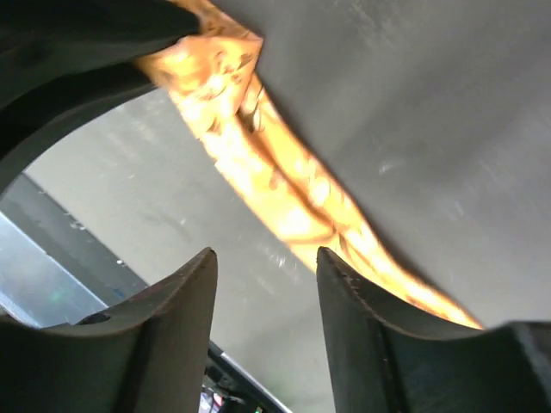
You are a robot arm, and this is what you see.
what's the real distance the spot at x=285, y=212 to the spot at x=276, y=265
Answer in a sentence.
The distance from the spot at x=285, y=212 to the spot at x=276, y=265 is 6.1 cm.

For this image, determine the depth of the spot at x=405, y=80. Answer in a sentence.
In camera coordinates, the spot at x=405, y=80 has a depth of 14.5 cm.

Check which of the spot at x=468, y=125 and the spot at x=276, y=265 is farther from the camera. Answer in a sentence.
For the spot at x=468, y=125 versus the spot at x=276, y=265, the deeper object is the spot at x=276, y=265.

